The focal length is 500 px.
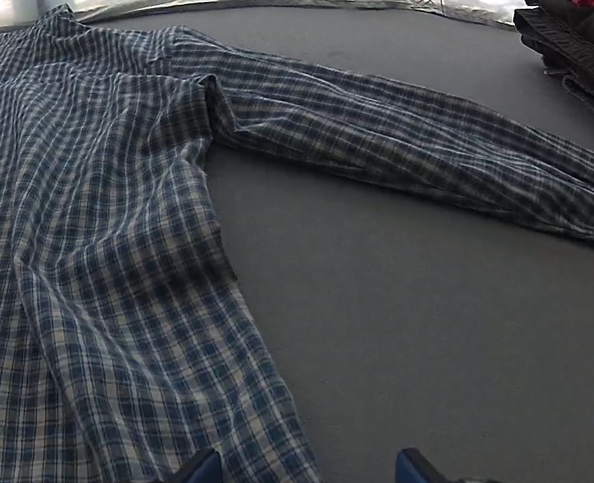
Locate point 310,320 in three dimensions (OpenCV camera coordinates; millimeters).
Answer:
(5, 33, 207)

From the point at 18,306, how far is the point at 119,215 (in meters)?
0.075

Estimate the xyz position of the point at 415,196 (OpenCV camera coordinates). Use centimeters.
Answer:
(6.8, -2.7, 28.4)

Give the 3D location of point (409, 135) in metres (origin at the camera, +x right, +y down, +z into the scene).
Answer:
(0.069, -0.068, 0.302)

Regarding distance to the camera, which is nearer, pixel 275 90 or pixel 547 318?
pixel 547 318

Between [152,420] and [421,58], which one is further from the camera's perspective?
[421,58]

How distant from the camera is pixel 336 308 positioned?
0.214 meters

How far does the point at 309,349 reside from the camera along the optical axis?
0.196 m

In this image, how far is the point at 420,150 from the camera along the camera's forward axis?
27.8cm

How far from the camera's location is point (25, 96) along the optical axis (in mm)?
334

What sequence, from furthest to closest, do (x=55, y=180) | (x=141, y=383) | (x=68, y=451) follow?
(x=55, y=180) → (x=141, y=383) → (x=68, y=451)

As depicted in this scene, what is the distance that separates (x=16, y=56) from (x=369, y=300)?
45.4cm

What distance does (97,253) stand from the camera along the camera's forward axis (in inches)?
8.69

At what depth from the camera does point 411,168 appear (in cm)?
27.5

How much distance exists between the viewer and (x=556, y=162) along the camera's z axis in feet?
1.067

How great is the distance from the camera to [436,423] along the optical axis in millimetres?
173

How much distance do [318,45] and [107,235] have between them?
1.099ft

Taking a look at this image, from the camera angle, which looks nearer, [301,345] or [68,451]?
[68,451]

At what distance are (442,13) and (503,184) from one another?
0.482 m

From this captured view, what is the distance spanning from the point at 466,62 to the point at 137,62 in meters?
0.331

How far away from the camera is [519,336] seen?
21.0cm

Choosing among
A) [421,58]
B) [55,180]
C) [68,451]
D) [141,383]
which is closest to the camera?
[68,451]

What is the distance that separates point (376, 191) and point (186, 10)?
1.424 feet
